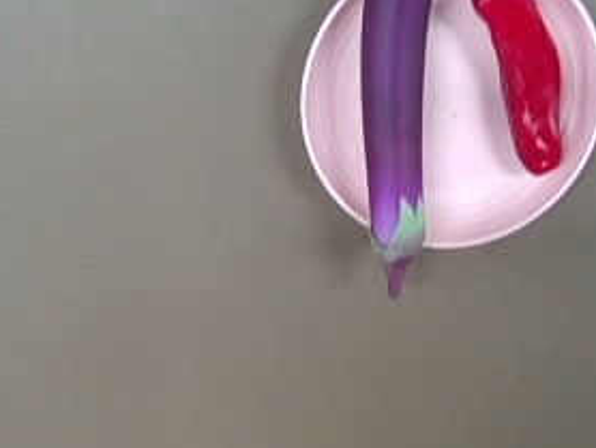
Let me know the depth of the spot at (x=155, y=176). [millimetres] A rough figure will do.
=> 588
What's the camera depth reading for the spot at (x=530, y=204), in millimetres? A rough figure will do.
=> 581
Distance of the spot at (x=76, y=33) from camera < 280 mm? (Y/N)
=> N
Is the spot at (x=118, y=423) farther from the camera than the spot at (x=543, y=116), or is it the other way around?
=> spot at (x=118, y=423)
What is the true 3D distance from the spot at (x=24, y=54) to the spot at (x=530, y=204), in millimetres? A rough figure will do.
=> 362
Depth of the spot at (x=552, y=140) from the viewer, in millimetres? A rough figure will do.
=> 555
